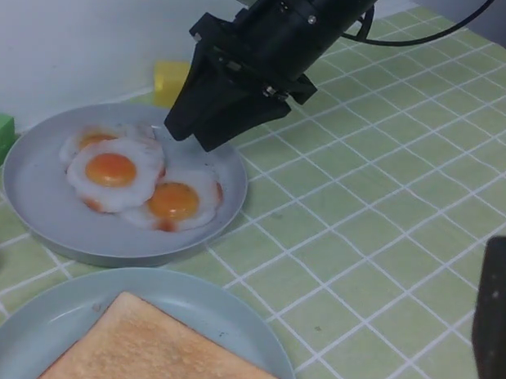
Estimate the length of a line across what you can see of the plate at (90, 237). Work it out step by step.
True size: about 18.9 cm
Opposite edges: (4, 185), (247, 185)
Size in pixels = 247 - 4 = 243 px
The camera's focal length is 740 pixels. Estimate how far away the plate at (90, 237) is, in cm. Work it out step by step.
Depth = focal length * true size / size in pixels = 740 * 18.9 / 243 = 57.6 cm
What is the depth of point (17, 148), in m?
0.59
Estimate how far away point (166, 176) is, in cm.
60.8
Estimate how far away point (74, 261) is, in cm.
52.4
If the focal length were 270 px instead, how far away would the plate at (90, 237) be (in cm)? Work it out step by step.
Depth = focal length * true size / size in pixels = 270 * 18.9 / 243 = 21.0 cm
